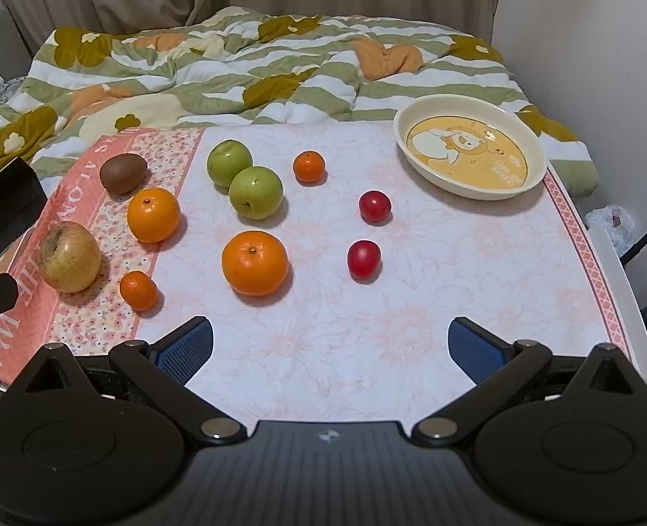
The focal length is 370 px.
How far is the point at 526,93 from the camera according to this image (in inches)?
41.60

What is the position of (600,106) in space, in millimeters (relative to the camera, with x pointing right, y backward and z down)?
(728, -700, -392)

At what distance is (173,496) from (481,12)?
5.392 feet

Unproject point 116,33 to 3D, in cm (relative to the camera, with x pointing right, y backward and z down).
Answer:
(-87.4, -114.2, -93.4)

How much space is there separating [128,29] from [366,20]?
0.974 meters

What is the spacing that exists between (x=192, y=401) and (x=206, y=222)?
13.10 inches

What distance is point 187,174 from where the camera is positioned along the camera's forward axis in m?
0.422

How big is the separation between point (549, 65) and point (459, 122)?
785mm

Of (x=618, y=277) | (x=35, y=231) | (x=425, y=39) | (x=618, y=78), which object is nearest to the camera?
(x=618, y=277)

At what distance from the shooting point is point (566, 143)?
0.580 meters

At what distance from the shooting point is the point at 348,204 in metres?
0.388

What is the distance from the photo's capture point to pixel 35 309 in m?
0.308

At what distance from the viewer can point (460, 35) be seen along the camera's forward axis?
1.073 meters

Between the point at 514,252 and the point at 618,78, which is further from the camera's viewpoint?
the point at 618,78

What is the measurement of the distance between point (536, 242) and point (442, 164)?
0.144 metres

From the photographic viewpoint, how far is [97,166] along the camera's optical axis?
1.411 ft

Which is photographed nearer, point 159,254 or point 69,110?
point 159,254

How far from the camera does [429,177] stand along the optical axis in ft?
1.244

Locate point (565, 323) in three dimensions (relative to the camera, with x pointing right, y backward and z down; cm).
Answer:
(23.1, -29.7, 6.2)

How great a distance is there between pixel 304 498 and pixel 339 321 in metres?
0.270

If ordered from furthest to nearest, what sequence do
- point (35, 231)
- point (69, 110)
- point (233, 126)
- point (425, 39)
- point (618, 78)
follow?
point (425, 39), point (69, 110), point (618, 78), point (233, 126), point (35, 231)

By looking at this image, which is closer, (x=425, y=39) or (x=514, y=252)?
(x=514, y=252)

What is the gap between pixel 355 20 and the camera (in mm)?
1137
